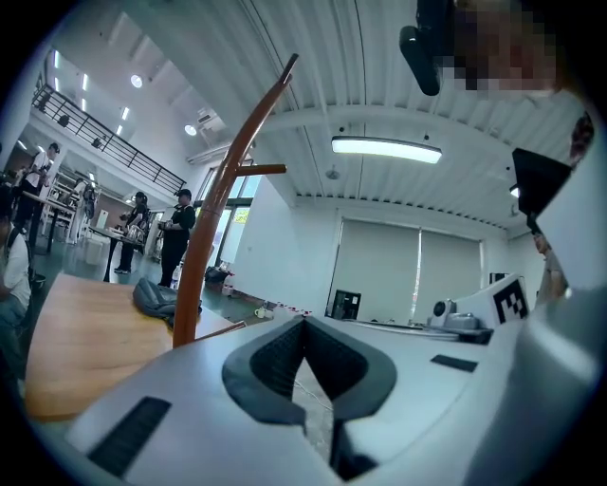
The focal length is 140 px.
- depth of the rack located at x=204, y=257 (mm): 175
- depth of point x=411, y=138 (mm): 1243
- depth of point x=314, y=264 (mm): 2919
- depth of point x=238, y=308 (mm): 2561
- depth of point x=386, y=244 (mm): 2784
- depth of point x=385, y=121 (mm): 1095
